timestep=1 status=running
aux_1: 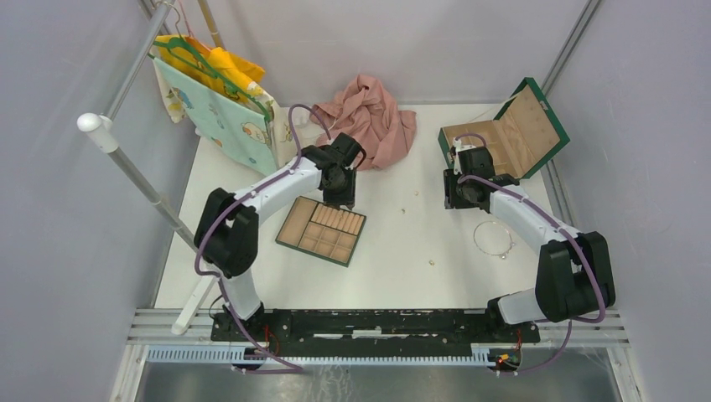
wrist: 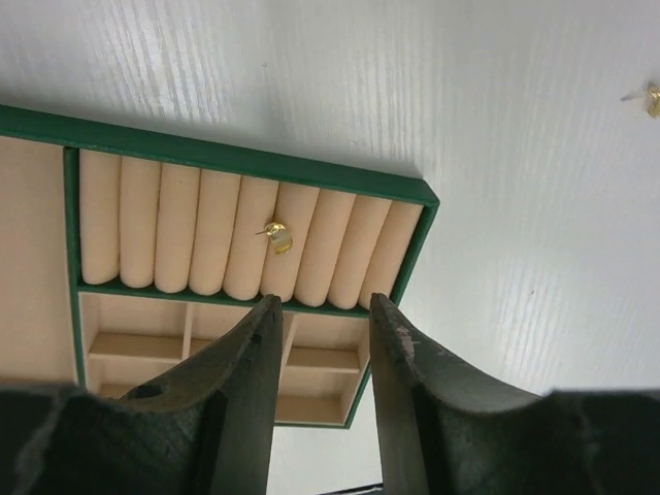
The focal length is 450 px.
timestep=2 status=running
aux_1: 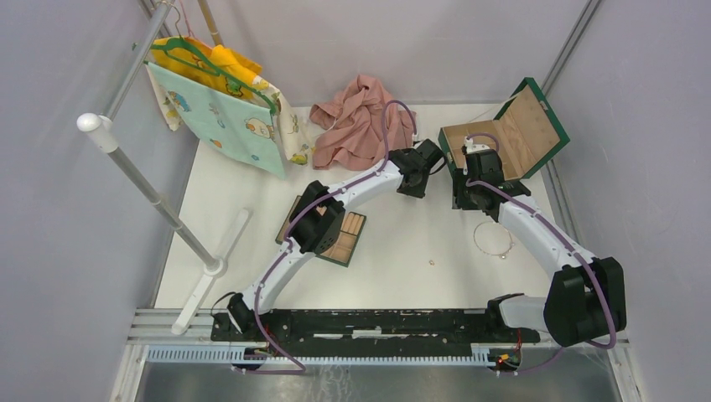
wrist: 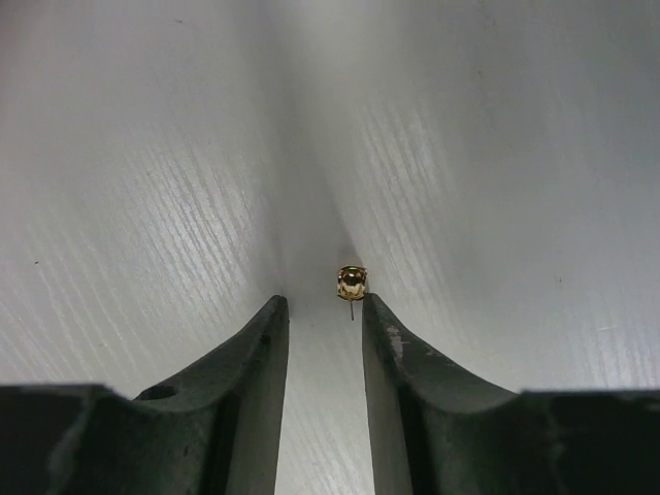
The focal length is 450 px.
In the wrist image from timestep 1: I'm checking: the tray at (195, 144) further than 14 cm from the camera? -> Yes
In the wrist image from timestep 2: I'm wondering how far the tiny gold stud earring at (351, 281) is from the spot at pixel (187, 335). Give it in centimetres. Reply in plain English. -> Around 5.9 cm.
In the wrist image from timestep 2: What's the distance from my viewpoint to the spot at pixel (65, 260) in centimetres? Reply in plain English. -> Roughly 14.2 cm.
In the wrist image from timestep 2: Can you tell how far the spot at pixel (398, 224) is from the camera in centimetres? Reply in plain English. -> It's roughly 14.3 cm from the lens.
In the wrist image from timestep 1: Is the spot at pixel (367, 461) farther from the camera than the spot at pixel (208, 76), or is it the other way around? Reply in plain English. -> The spot at pixel (367, 461), I'd say.
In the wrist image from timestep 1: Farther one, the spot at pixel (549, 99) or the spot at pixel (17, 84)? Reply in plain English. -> It's the spot at pixel (549, 99).
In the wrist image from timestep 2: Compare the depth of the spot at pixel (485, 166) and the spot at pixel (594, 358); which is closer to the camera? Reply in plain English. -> The spot at pixel (485, 166) is in front.
